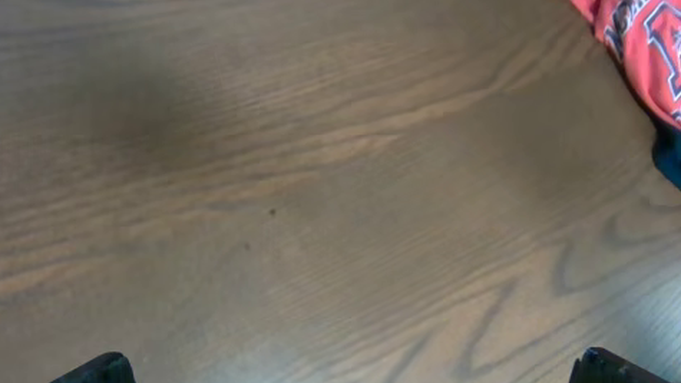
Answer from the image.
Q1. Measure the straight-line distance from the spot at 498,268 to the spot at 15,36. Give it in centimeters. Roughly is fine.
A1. Roughly 49 cm

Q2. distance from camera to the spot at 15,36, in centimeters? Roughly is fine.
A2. Roughly 41 cm

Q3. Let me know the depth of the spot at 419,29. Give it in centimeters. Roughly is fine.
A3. Roughly 52 cm

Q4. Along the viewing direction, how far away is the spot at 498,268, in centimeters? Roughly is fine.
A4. Roughly 46 cm

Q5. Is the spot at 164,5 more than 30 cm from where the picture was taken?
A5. Yes

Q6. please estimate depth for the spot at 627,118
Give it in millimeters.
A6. Roughly 566 mm

